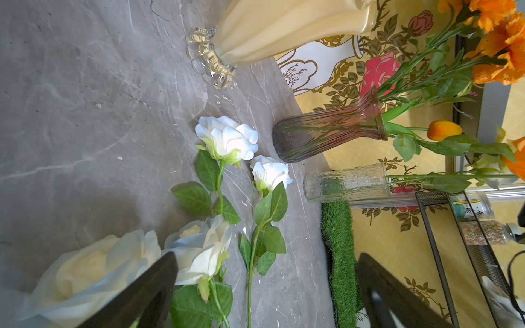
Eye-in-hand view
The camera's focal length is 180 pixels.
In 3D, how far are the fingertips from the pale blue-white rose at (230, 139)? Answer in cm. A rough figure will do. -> ~17 centimeters
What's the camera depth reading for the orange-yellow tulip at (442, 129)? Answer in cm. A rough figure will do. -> ~31 centimeters
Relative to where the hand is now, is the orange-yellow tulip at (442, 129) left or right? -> right
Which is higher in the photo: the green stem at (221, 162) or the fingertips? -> the green stem at (221, 162)
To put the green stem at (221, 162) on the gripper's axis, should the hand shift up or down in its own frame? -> down
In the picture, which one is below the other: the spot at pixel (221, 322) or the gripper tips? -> the spot at pixel (221, 322)
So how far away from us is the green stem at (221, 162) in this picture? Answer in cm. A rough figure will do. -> ~26 centimeters
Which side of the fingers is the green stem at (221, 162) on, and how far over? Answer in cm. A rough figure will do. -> left: 6 centimeters
